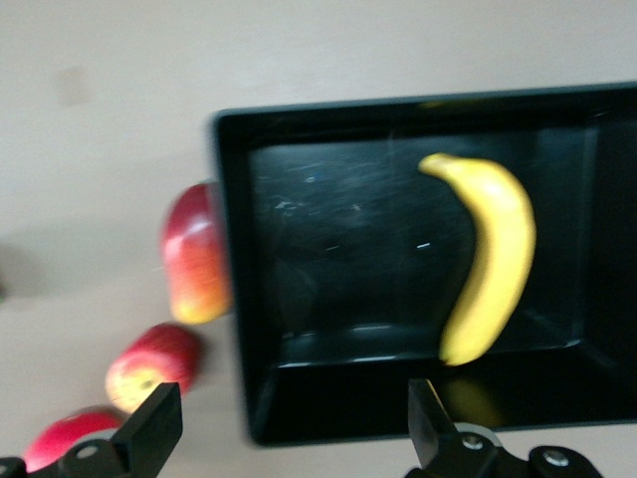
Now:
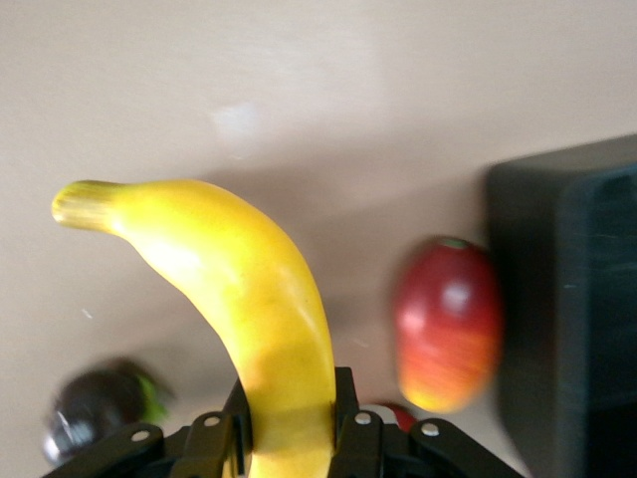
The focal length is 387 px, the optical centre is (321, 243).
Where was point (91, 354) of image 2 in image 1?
out of view
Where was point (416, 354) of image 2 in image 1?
[169, 268]
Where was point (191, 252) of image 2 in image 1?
out of view
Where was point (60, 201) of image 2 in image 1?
out of view
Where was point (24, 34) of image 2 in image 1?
out of view
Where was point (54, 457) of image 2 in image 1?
out of view
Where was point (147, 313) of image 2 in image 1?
out of view
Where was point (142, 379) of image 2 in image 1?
out of view
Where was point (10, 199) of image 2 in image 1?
out of view
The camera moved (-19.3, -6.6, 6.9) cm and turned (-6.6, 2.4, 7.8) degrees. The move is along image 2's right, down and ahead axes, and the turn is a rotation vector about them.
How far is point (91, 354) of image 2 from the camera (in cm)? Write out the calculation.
Same point in image 1: out of view, so can't triangulate
Estimated depth ≈ 26.8 cm
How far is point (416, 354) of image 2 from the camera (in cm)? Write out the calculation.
Same point in image 1: (169, 268)
Lens distortion: small
Without the rotation = (169, 268) rotated by (6.6, -2.4, -7.8) degrees = (152, 245)
Shift in x = 152 - 416 = -264 px
Pixels from centre = 152 - 321 = -169 px
Depth = (focal length × move right - pixels from centre × move ahead) / shift = (387 × (-19.3) - (-169) × 6.9) / (-264) = (-7469.1 - (-1166.1)) / (-264) = -6303 / (-264) = 23.9 cm
